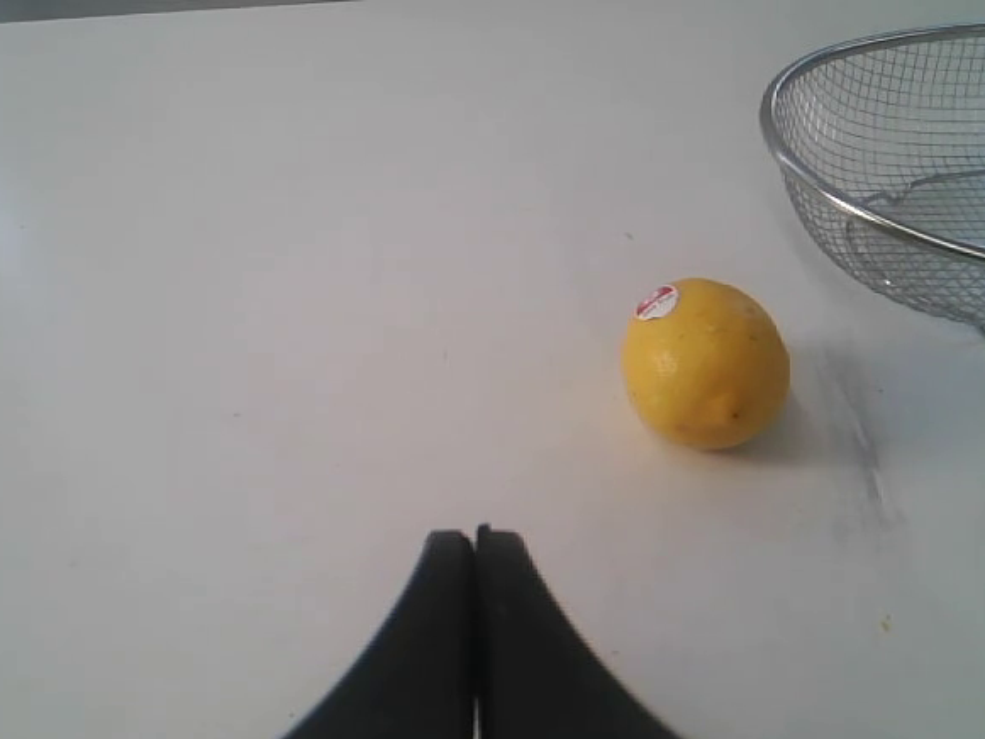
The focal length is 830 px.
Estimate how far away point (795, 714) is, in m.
0.227
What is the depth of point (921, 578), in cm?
25.9
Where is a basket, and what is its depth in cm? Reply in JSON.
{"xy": [884, 127], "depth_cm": 42.4}
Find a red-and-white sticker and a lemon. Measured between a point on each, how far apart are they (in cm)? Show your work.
Red-and-white sticker: at (662, 300), depth ≈ 28.7 cm
Lemon: at (704, 348), depth ≈ 26.8 cm
Gap in the image plane ≈ 1.9 cm
Depth gap = 28.7 − 26.8 = 1.9 cm
Total distance = √(gap in the image plane² + depth gap²) = √(1.9² + 1.9²) = 2.7 cm
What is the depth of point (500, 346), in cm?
34.4
